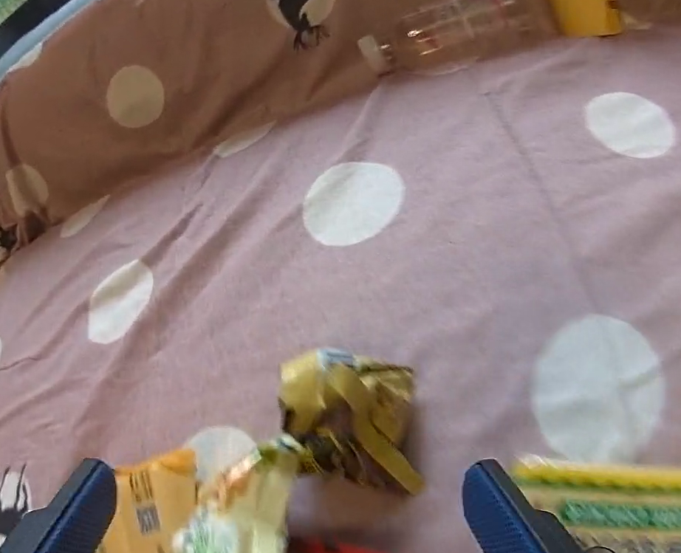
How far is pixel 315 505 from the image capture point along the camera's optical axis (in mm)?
191

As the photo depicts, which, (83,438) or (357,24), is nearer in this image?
(83,438)

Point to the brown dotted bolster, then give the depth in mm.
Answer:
[218,23], 382 mm

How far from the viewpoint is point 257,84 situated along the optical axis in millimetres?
419

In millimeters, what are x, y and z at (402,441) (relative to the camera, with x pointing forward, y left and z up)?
(196, -29, -73)

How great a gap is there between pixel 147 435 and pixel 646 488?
0.262 meters

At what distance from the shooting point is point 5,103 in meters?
0.396

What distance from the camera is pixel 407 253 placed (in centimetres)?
25.5

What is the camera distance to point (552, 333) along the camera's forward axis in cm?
20.0

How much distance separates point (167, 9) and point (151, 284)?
0.914 ft

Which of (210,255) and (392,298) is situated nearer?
(392,298)

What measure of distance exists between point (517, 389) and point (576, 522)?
0.069 metres

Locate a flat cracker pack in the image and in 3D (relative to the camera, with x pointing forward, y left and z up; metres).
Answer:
[640, 517], at (0.125, -0.116, -0.083)

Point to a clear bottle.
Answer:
[448, 27]

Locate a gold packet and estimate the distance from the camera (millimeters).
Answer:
(348, 413), 159 millimeters

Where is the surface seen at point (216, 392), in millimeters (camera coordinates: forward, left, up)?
(246, 70, -65)

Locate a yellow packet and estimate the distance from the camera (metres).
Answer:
(144, 540), 0.178 metres

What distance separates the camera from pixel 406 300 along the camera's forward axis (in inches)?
9.38

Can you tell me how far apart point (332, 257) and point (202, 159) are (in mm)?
201

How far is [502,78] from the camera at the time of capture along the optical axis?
0.319m

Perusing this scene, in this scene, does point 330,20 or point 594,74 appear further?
point 330,20

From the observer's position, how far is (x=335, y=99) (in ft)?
1.259
